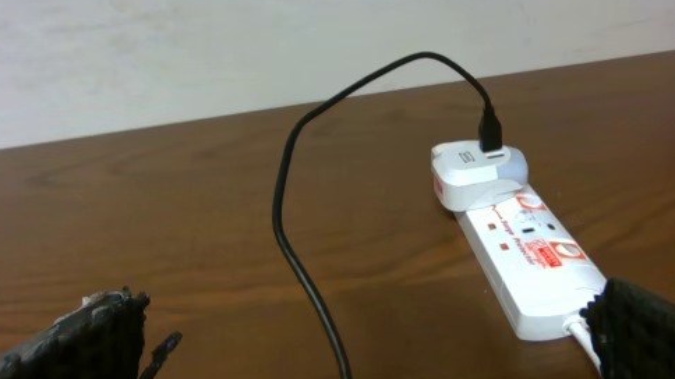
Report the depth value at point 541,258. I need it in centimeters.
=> 29.3 cm
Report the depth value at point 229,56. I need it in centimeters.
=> 56.9 cm
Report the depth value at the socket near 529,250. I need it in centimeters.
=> 30.1 cm
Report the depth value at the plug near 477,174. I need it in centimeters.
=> 32.8 cm
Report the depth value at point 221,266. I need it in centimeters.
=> 37.4 cm
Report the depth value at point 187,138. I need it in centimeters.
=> 57.9 cm
